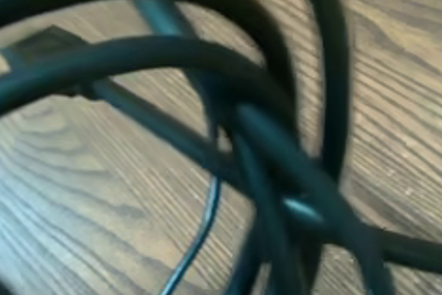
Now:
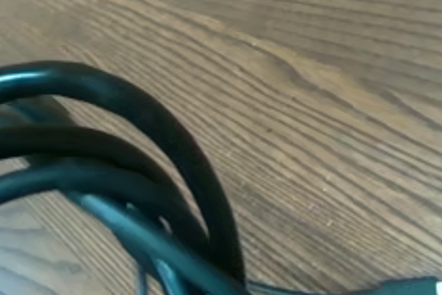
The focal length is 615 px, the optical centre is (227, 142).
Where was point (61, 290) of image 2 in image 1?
[122, 234]
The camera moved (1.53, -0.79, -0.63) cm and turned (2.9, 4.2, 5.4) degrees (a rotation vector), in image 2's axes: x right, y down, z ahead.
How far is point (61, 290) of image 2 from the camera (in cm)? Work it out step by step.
Same point in image 1: (122, 234)
Lens distortion: small
Without the rotation = (122, 234) rotated by (-2.9, -4.2, -5.4) degrees = (85, 280)
Disparity in x = 85 - 61 = 24 px
Pixels from centre = 85 - 227 = -142 px
Depth = (focal length · move right - pixels from centre · move ahead) / disparity = (615 · 1.53 - (-142) · (-0.63)) / 24 = (940.95 - 89.46) / 24 = 851.49 / 24 = 35.5 cm
